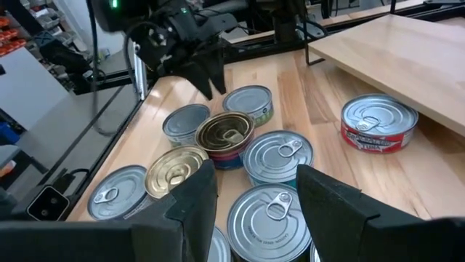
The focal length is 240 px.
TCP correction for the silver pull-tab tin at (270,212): 2.4 cm right / 10.1 cm down
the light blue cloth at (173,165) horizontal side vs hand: not in view
